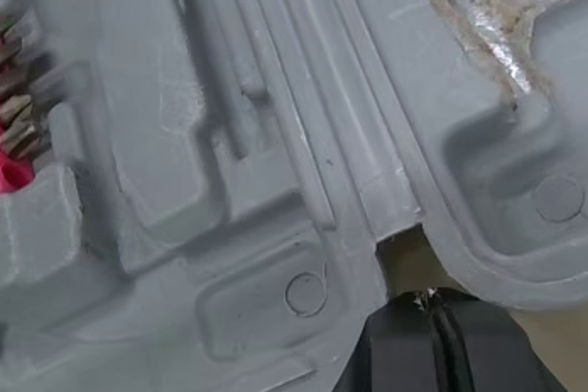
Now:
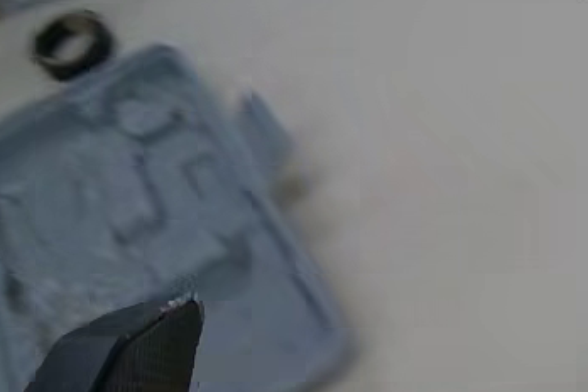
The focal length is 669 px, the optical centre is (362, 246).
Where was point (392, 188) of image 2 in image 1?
out of view
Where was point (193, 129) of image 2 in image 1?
out of view
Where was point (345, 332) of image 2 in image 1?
out of view
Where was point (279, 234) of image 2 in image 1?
out of view
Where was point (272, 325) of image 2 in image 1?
out of view
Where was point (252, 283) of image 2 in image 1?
out of view
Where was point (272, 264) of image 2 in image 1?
out of view
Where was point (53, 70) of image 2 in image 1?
out of view
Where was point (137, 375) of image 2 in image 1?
on the gripper
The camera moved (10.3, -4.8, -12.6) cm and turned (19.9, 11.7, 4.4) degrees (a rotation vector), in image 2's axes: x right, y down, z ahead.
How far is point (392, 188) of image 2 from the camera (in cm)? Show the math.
Same point in image 1: out of view, so can't triangulate
Depth ≈ 29.2 cm
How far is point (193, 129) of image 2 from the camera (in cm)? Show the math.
Same point in image 1: out of view, so can't triangulate
Depth ≈ 31.9 cm
